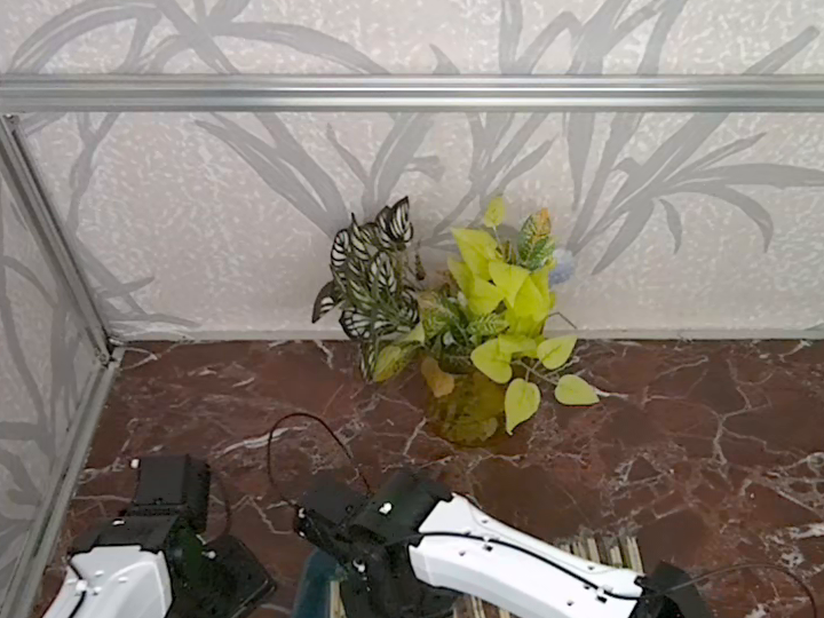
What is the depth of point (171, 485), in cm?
71.1
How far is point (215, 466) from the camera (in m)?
1.09
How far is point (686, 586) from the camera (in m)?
0.61
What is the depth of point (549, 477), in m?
1.08
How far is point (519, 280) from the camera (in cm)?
91.0
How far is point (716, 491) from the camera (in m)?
1.07
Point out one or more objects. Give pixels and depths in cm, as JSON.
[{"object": "artificial green potted plant", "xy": [476, 333], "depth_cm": 92.9}]
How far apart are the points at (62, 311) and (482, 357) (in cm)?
64.3
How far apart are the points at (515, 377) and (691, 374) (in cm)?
38.3
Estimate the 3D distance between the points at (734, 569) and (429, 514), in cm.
47.9
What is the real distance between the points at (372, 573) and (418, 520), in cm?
6.5
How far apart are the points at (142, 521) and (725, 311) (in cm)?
90.2
